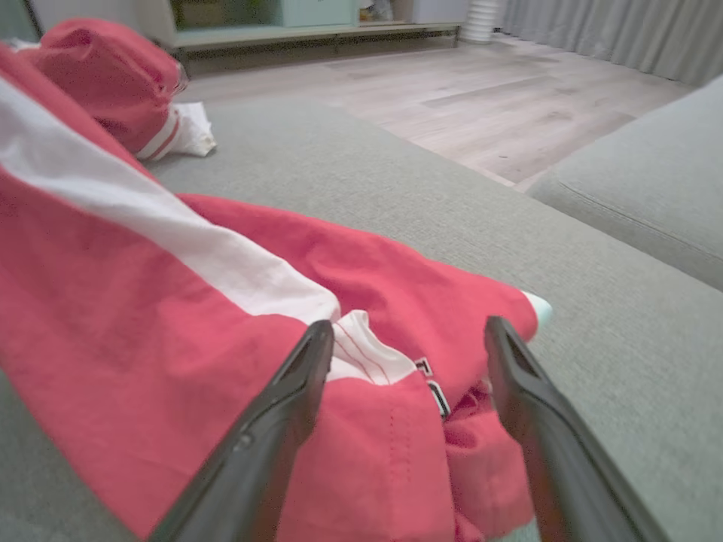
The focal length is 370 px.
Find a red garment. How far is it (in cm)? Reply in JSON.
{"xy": [139, 294], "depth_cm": 15.5}
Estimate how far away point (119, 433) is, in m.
0.137
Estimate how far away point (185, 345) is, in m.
0.142
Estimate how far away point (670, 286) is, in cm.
26.9
